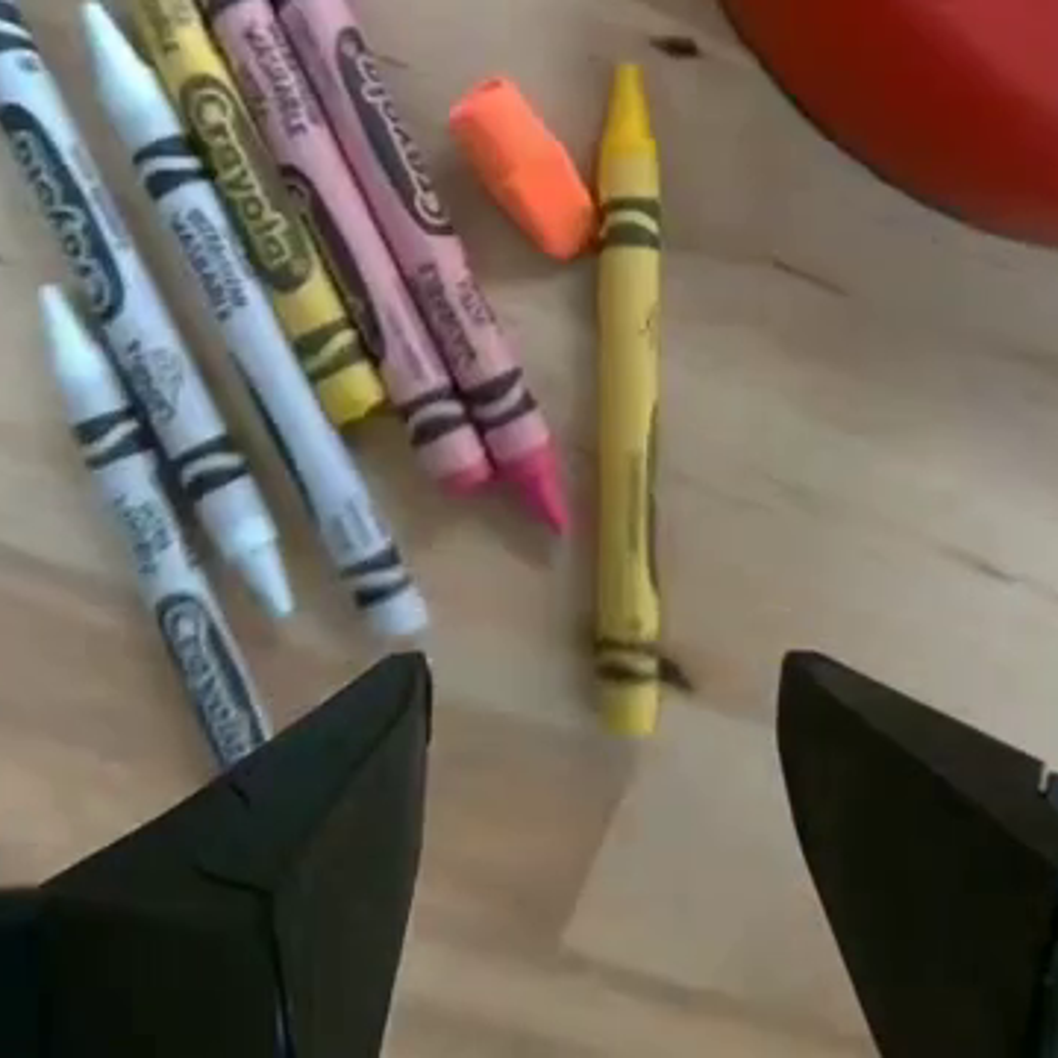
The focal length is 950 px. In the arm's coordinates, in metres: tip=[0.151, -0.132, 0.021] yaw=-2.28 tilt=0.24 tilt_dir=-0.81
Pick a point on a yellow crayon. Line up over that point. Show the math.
Yellow crayon: at (630, 665)
Going straight down, the gripper lands at: (594, 630)
Error right in the picture ≈ 0.005 m
Error up in the picture ≈ -0.005 m
Picture right, in the arm's axes = (cos(yaw), sin(yaw)) = (cos(-2.28), sin(-2.28)) = (-0.651, -0.759)
Picture up, in the arm's axes = (-sin(yaw), cos(yaw)) = (0.759, -0.651)
Move = error right × picture right + error up × picture up = 0.005 × (-0.651, -0.759) + (-0.005) × (0.759, -0.651) = (-0.007, -0.001) m
Target = tip + move = (0.151, -0.132) + (-0.007, -0.001) = (0.144, -0.133) m
Length of the move = √((-0.007)² + (-0.001)²) = 0.007 m
Lined up to begin with (within 0.02 m)? 0.007 < 0.02, so yes
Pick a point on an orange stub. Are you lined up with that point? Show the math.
Orange stub: at (518, 157)
Going straight down, the gripper lands at: (594, 630)
Error right in the picture ≈ -0.011 m
Error up in the picture ≈ 0.064 m
Picture right, in the arm's axes = (cos(yaw), sin(yaw)) = (cos(-2.28), sin(-2.28)) = (-0.651, -0.759)
Picture up, in the arm's axes = (-sin(yaw), cos(yaw)) = (0.759, -0.651)
Move = error right × picture right + error up × picture up = -0.011 × (-0.651, -0.759) + 0.064 × (0.759, -0.651) = (0.056, -0.033) m
Target = tip + move = (0.151, -0.132) + (0.056, -0.033) = (0.207, -0.165) m
Length of the move = √(0.056² + (-0.033)²) = 0.065 m
Lined up (within 0.02 m)? 0.065 ≥ 0.02, so no
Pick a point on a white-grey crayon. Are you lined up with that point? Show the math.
White-grey crayon: at (107, 424)
Going straight down, the gripper lands at: (594, 630)
Error right in the picture ≈ -0.067 m
Error up in the picture ≈ 0.030 m
Picture right, in the arm's axes = (cos(yaw), sin(yaw)) = (cos(-2.28), sin(-2.28)) = (-0.651, -0.759)
Picture up, in the arm's axes = (-sin(yaw), cos(yaw)) = (0.759, -0.651)
Move = error right × picture right + error up × picture up = -0.067 × (-0.651, -0.759) + 0.030 × (0.759, -0.651) = (0.066, 0.031) m
Target = tip + move = (0.151, -0.132) + (0.066, 0.031) = (0.217, -0.101) m
Length of the move = √(0.066² + 0.031²) = 0.073 m
Lined up (within 0.02 m)? 0.073 ≥ 0.02, so no
